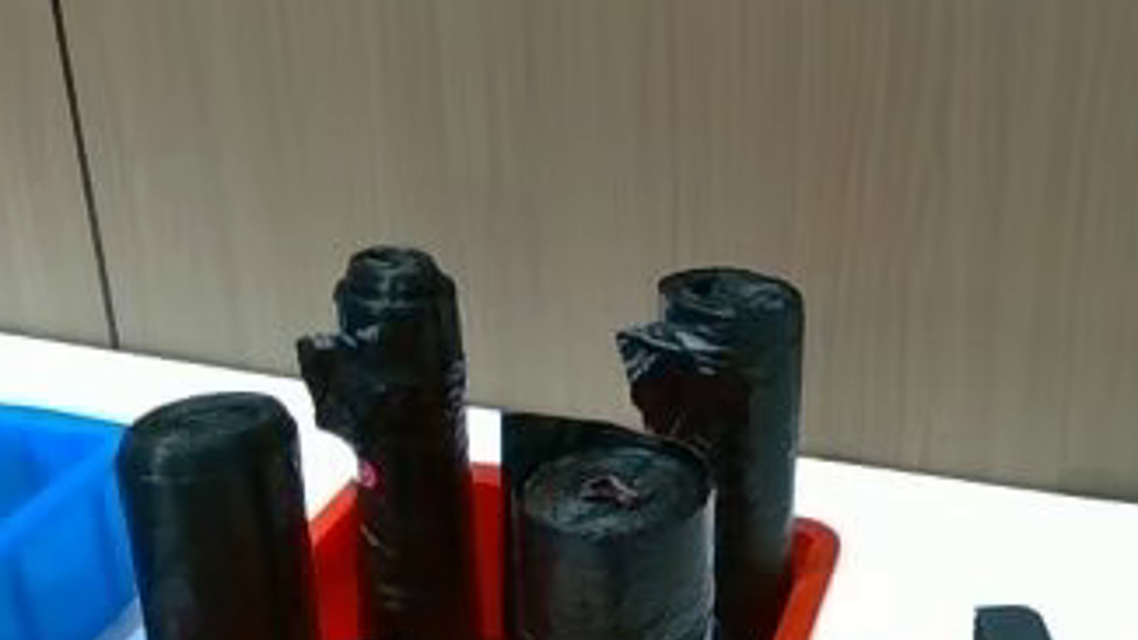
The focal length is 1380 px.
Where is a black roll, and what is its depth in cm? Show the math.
Pixel: (211, 463)
Edge pixels: (146, 614), (313, 593)
Apparent span = sqrt((313 - 146)**2 + (614 - 593)**2) = 168 px
Actual span ~ 4.2 cm
Distance from the camera = focal length * actual span / apparent span = 1380 * 4.2 / 168 = 34.5 cm
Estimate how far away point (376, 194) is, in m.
0.684
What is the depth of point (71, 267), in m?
0.762
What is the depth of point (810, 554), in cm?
45.7
